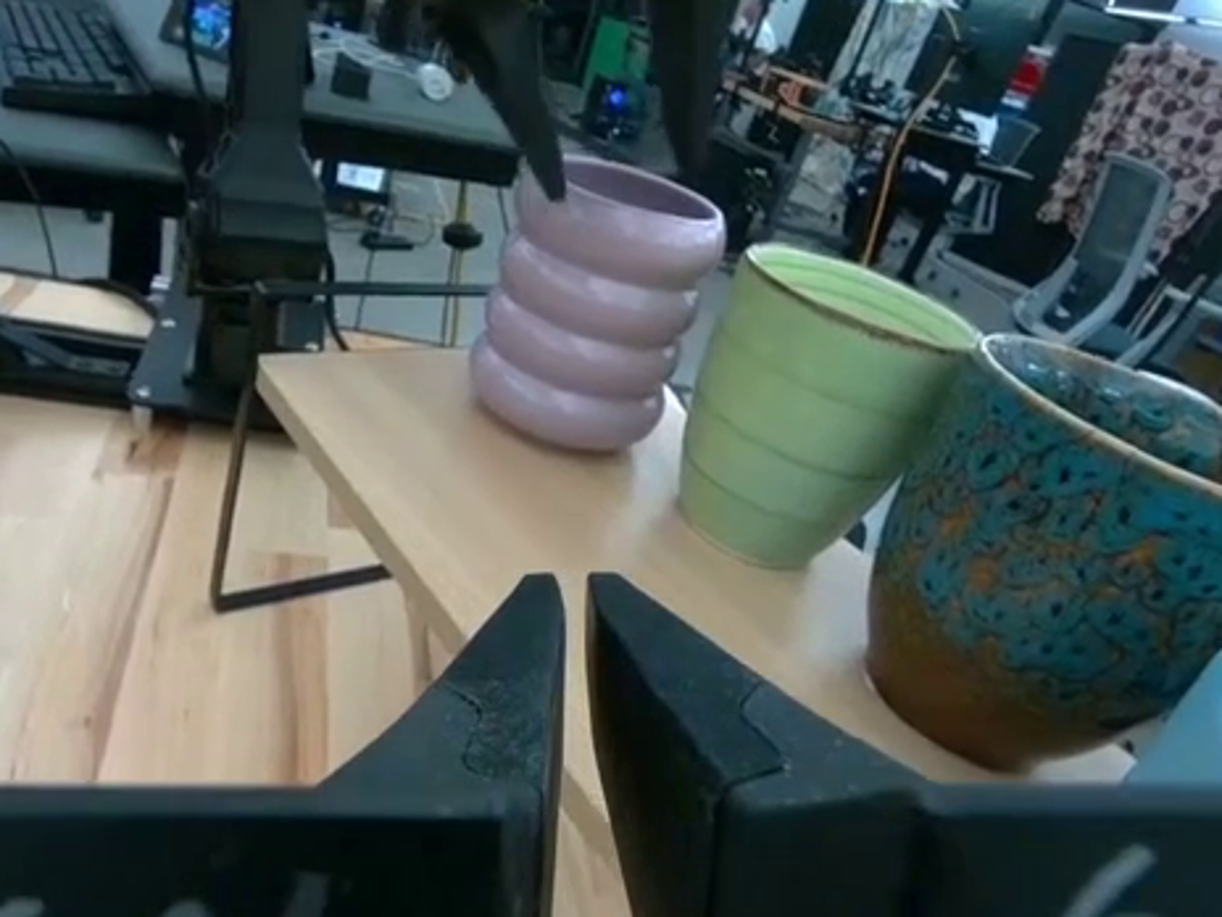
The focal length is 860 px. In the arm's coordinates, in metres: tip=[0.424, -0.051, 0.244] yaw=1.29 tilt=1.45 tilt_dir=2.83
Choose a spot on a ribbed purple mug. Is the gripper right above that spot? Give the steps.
Ribbed purple mug: at (591, 301)
Spot straight below the gripper: below the image
Offset right in the image: about 0.036 m
Offset up in the image: about 0.244 m
Image right, in the arm's axes = (cos(yaw), sin(yaw)) = (cos(1.29), sin(1.29)) = (0.277, 0.961)
Image up, in the arm's axes = (-sin(yaw), cos(yaw)) = (-0.961, 0.277)
Move = offset right * image right + offset up * image up = 0.036 * (0.277, 0.961) + 0.244 * (-0.961, 0.277) = (-0.225, 0.102) m
Goal = tip + move = (0.424, -0.051) + (-0.225, 0.102) = (0.199, 0.051) m
Length of the move = sqrt((-0.225)^2 + 0.102^2) = 0.247 m
Lined up (within 0.02 m)? 0.247 >= 0.02, so no
